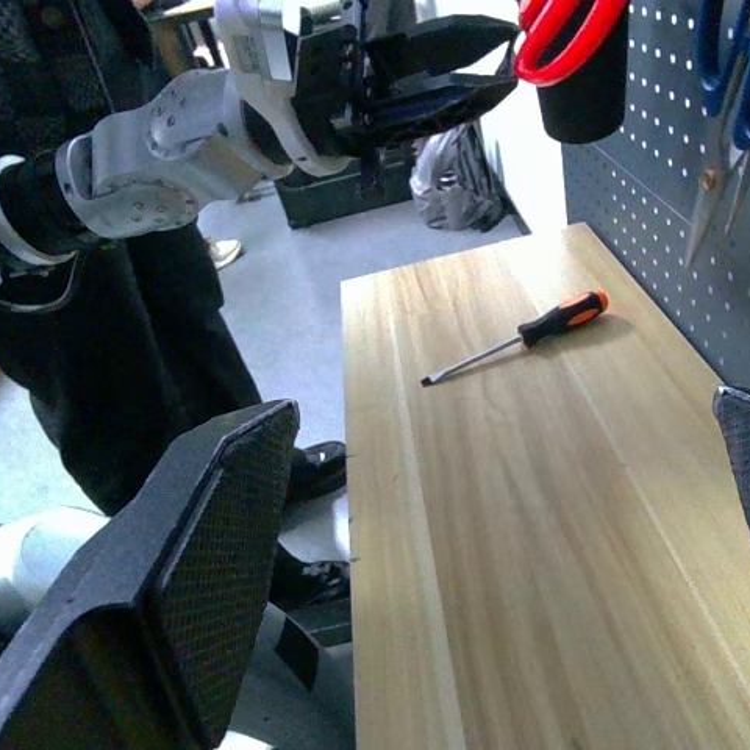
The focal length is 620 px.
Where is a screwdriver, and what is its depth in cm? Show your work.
Location: (583, 308)
Edge pixels: (427, 386), (607, 296)
Span in the image = √((607 - 427)² + (386 - 296)²) = 201 px
Real span ≈ 17.8 cm
Distance = focal length × real span / span in the image = 620 × 17.8 / 201 = 54.9 cm
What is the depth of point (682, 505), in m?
0.377
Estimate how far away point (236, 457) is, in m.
0.077
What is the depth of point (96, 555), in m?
0.063
